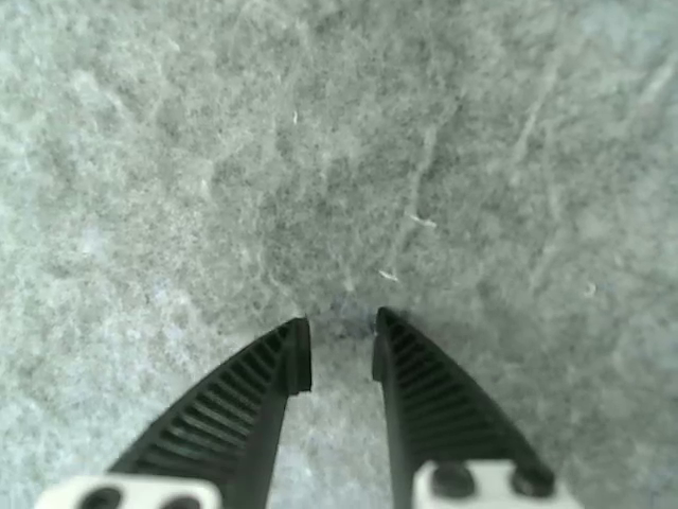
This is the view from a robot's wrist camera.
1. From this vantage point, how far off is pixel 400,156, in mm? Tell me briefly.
Maybe 113 mm.
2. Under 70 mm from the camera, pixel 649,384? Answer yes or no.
no
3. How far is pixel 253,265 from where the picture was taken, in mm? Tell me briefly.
Pixel 253,265 sits about 120 mm away.
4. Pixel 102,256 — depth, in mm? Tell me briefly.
Maybe 121 mm.
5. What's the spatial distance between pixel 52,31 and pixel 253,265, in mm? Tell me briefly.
Around 71 mm.
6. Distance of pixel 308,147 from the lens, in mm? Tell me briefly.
It's 113 mm away.
